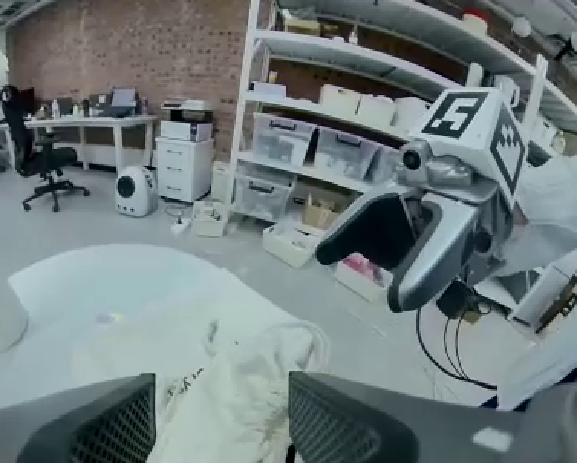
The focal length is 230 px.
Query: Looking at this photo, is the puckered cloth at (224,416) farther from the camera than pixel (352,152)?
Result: no
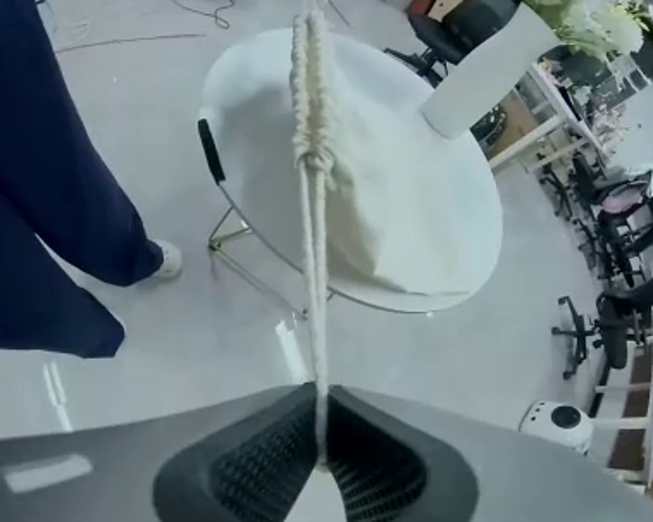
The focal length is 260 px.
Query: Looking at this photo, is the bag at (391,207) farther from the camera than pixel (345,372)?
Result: no
